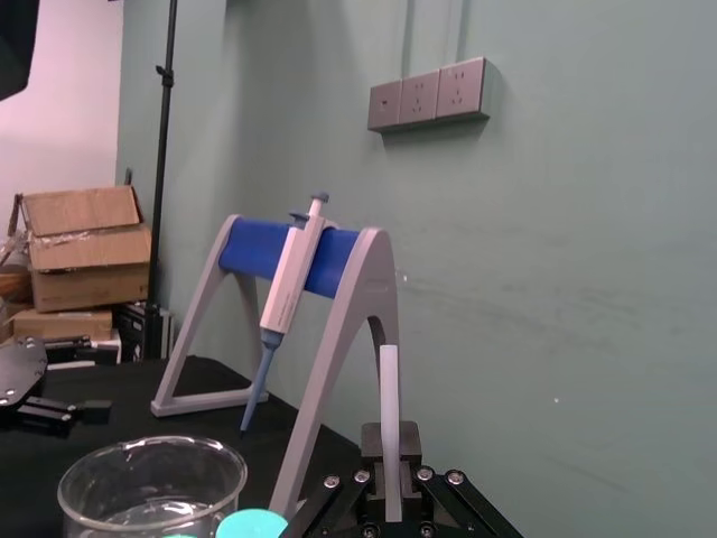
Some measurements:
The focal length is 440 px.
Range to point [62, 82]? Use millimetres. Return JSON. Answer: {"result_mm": 2224}
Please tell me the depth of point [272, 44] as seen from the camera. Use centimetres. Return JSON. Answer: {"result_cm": 124.0}
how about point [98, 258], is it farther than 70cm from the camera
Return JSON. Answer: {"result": true}
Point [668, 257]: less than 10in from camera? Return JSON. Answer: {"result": false}
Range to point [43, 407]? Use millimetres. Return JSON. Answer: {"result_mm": 331}
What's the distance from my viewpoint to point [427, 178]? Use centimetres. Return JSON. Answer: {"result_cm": 83.1}
